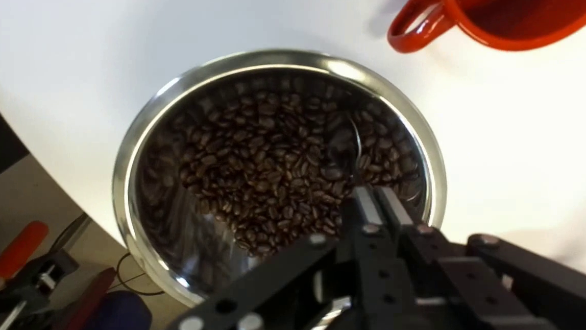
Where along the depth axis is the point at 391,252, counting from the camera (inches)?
4.5 in
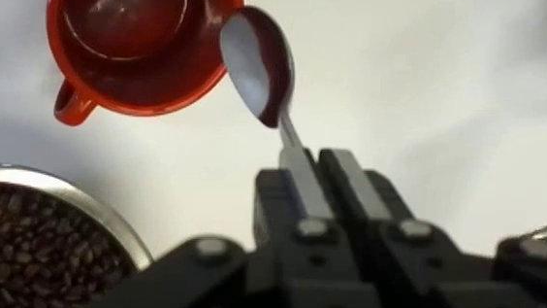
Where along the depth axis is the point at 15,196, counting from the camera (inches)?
14.9 in
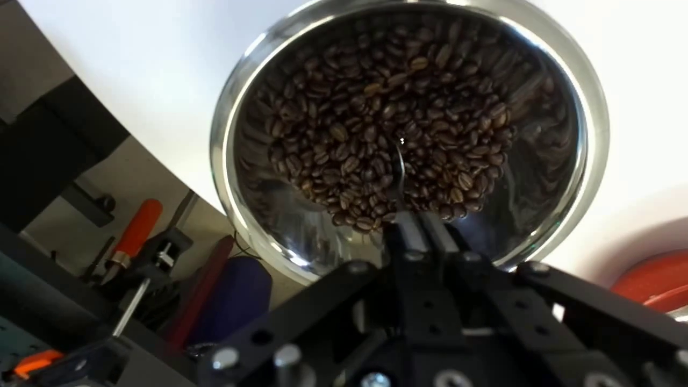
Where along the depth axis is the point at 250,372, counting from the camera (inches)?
3.1 in
